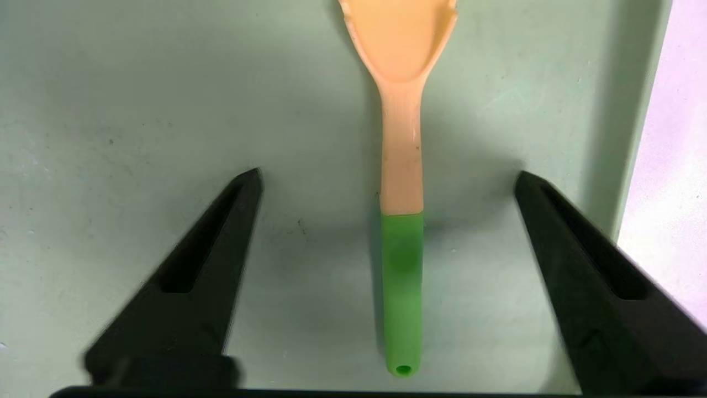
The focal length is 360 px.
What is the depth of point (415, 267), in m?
0.119
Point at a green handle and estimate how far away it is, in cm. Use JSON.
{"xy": [401, 227], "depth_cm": 11.2}
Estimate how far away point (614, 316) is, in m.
0.070
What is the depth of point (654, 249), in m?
0.134
